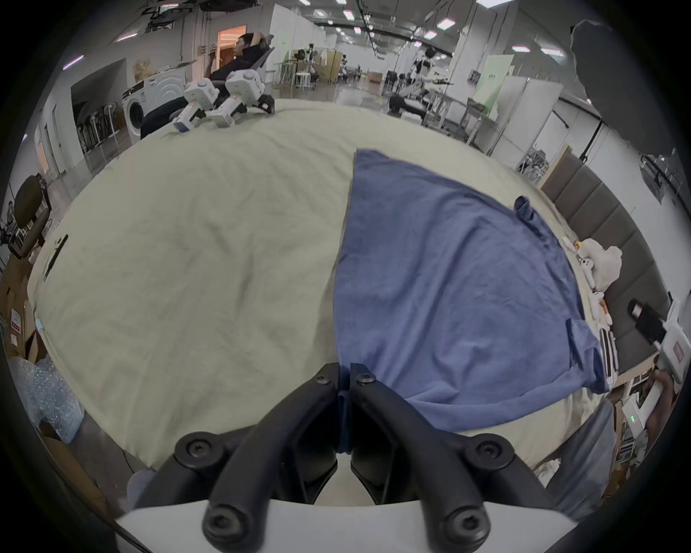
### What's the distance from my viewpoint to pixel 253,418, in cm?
Seen from the camera, pixel 253,418 lies at a depth of 9 cm.

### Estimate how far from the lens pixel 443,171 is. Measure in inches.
Pixel 443,171 lies at roughly 13 in from the camera.

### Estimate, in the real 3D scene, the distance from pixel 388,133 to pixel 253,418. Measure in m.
The distance of pixel 388,133 from pixel 253,418 is about 0.56 m.

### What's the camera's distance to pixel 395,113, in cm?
From the lens, pixel 395,113 is about 274 cm away.

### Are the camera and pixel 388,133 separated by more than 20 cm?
Yes.

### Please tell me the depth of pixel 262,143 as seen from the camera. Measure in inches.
The estimated depth of pixel 262,143 from the camera is 11 in.

